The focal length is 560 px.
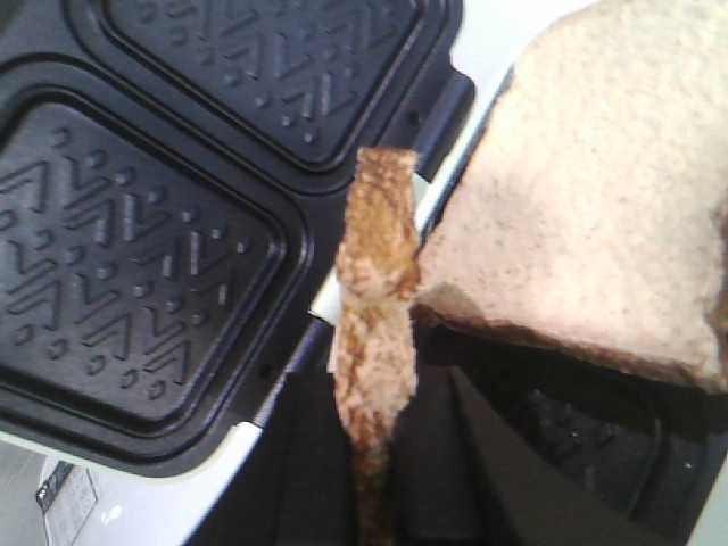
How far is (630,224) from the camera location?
155 mm

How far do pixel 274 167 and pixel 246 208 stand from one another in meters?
0.021

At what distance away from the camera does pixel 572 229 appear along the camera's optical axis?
168 mm

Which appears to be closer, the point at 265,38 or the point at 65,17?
the point at 65,17

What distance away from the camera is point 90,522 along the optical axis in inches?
18.02

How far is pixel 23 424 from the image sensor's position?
19.9 cm

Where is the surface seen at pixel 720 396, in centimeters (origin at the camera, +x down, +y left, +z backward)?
(3.3, -8.6, -13.5)

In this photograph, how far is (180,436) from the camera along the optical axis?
0.225 metres

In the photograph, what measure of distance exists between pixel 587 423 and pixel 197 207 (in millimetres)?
157

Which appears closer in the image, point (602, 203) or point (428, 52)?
point (602, 203)

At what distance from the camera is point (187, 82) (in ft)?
0.698

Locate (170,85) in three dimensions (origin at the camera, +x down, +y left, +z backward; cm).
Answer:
(-6.5, 7.1, -21.0)

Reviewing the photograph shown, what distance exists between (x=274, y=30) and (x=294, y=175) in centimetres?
5.8

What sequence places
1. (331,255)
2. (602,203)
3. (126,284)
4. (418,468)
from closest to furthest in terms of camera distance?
(418,468), (602,203), (126,284), (331,255)

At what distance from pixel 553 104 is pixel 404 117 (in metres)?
0.071

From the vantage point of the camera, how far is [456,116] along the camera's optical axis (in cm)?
26.1

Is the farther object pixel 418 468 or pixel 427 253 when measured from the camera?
pixel 427 253

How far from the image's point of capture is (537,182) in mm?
188

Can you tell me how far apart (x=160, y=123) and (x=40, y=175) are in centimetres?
4.5

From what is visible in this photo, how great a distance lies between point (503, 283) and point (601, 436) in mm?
51

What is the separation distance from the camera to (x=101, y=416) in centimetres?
21.2

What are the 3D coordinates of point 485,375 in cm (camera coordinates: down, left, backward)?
(3.9, -4.2, -19.0)

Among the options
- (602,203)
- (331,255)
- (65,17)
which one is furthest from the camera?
(331,255)
